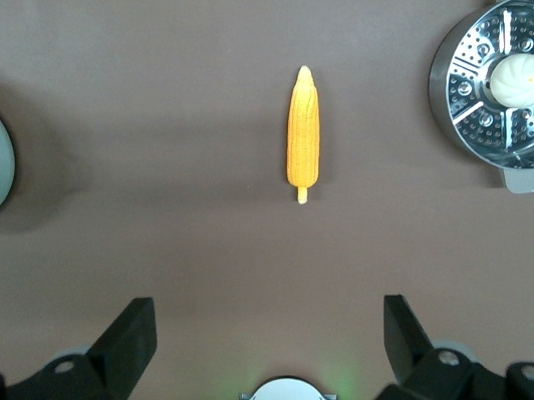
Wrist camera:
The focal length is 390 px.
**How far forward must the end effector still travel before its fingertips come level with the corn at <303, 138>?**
411 millimeters

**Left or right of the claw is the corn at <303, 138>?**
Right

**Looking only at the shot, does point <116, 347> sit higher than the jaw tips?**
No

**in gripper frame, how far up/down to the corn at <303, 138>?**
Up: 45 millimeters

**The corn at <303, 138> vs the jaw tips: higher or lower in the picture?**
Higher

